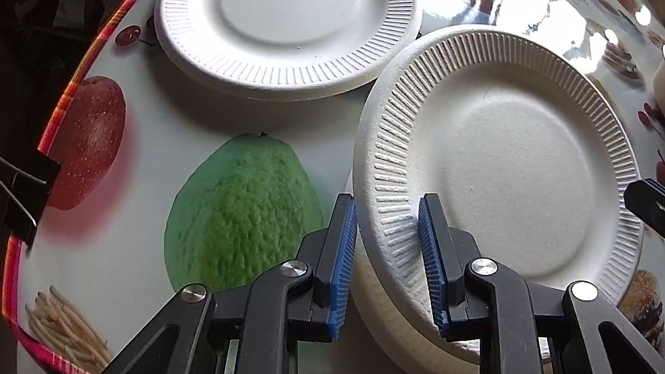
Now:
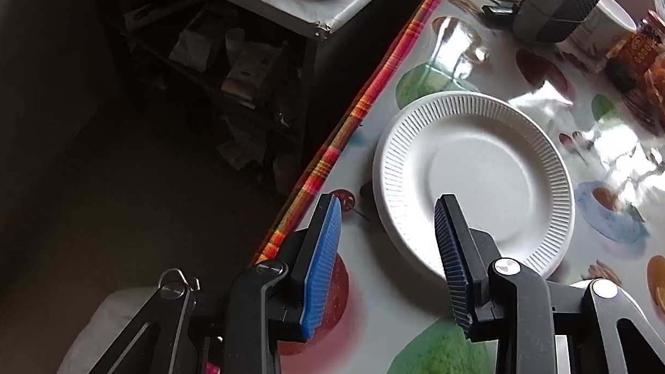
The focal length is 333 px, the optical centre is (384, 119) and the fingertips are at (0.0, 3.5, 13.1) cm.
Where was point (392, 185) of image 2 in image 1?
[174, 8]
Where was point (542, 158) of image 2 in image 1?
out of view
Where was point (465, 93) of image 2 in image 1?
out of view
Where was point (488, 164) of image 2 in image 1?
out of view
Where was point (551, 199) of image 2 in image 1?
out of view
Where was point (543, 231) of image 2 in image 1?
[375, 27]
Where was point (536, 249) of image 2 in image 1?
[365, 43]
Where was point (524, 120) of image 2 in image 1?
out of view
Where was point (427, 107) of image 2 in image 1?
out of view
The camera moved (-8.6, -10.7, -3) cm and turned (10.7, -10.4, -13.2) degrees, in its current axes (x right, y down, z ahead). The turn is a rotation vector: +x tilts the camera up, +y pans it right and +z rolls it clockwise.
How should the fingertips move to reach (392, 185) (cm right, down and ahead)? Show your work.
In image 1: (174, 8)
Lens distortion: too large to triangulate
Depth ≈ 22.8 cm
Right of the camera = (x - centre x) · depth / focal length = (392 - 384) · 22.8 / 333 = 0.5 cm
Down from the camera = (y - centre y) · depth / focal length = (185 - 119) · 22.8 / 333 = 4.5 cm
From the fingertips = (right, down, depth) - fingertips = (0.5, 4.5, 22.8) - (0.0, 3.5, 13.1) = (0.5, 1.0, 9.7) cm
Is that point where the fingertips would close? no
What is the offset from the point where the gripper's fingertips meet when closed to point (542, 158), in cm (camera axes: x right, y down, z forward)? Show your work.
In image 1: out of view, so can't triangulate
Depth ≈ 27.4 cm
Right of the camera ≈ 14.2 cm
Down from the camera ≈ 3.5 cm
From the fingertips = (right, down, depth) - fingertips = (14.2, 3.5, 27.4) - (0.0, 3.5, 13.1) = (14.2, 0.0, 14.3) cm
Is that point where the fingertips would close? no
